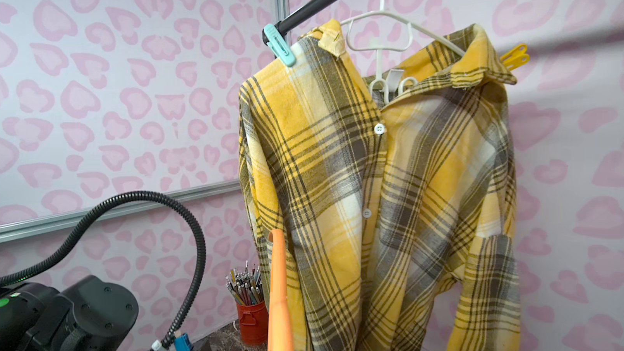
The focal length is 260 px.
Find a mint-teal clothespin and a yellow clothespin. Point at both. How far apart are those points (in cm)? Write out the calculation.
Mint-teal clothespin: pixel (278, 46), depth ≈ 30.6 cm
Yellow clothespin: pixel (515, 55), depth ≈ 31.6 cm
Offset in the image plane ≈ 28.9 cm
Depth offset = 31.6 - 30.6 = 1.0 cm
Distance = sqrt(offset in the image plane^2 + depth offset^2) = sqrt(28.9^2 + 1.0^2) = 28.9 cm
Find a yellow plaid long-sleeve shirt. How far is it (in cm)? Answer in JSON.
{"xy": [376, 202], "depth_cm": 35.9}
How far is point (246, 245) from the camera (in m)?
0.896
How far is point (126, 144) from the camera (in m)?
0.660
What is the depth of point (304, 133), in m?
0.310
